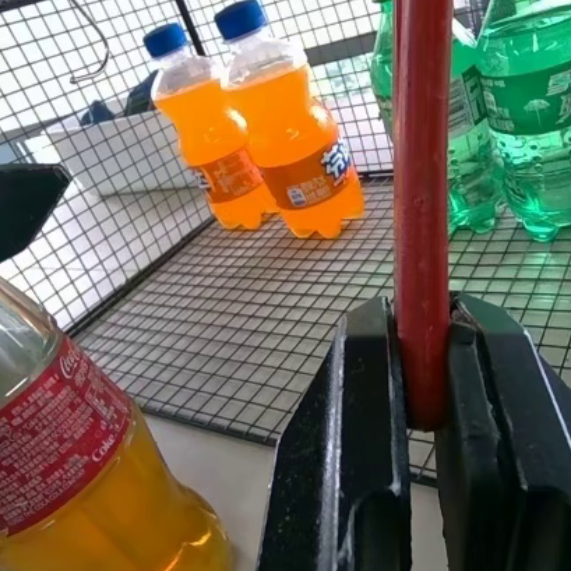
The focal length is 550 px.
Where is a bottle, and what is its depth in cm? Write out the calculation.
Location: (299, 154)
Edge pixels: (232, 6), (338, 235)
Span in the image = sqrt((338 - 232)**2 + (235 - 6)**2) = 252 px
Physical span ~ 16.3 cm
Depth = focal length * physical span / span in the image = 550 * 16.3 / 252 = 35.6 cm
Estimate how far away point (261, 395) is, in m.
0.27
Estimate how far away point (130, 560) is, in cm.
17.0
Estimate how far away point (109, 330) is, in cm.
38.1
